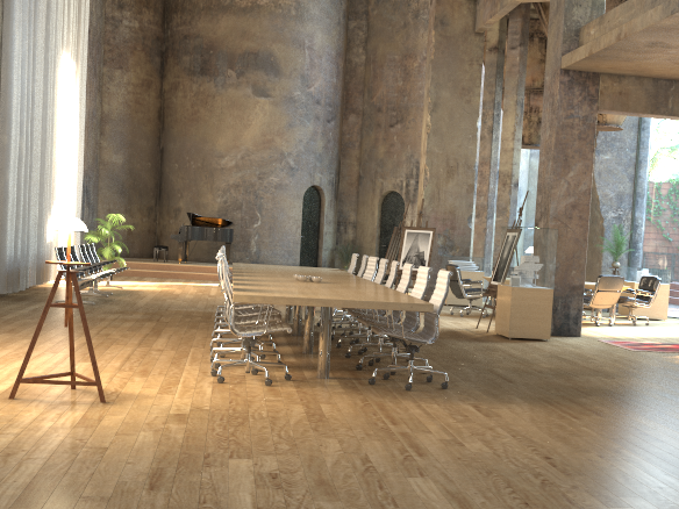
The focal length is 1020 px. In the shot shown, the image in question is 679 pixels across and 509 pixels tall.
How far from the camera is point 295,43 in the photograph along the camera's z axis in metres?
27.8

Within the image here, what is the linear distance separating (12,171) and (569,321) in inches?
342

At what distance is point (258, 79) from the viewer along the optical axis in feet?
90.4

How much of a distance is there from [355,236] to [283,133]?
396cm

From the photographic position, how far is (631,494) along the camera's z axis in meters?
5.22

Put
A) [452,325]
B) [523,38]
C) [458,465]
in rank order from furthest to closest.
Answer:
1. [523,38]
2. [452,325]
3. [458,465]

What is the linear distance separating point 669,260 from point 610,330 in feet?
72.1

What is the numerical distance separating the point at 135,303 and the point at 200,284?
682 cm

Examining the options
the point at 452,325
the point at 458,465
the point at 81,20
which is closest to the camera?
the point at 458,465

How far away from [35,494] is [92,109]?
21930 mm

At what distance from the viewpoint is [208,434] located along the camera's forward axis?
20.7 ft

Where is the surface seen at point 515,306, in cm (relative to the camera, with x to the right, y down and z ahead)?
(239, 70, 1371)

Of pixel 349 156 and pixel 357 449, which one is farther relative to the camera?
pixel 349 156

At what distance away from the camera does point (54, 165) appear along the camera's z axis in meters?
19.4

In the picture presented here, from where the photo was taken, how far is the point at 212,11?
90.8ft

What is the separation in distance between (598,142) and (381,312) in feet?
37.8

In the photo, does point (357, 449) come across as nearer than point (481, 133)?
Yes

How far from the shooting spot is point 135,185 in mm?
28154

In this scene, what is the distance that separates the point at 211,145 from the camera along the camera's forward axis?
1090 inches

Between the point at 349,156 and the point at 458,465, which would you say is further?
the point at 349,156

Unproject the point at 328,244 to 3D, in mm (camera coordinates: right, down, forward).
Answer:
(-297, -269, 29106)

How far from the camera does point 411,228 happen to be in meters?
20.1

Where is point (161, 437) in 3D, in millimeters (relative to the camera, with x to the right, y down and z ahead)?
(-1062, 1096, 6154)
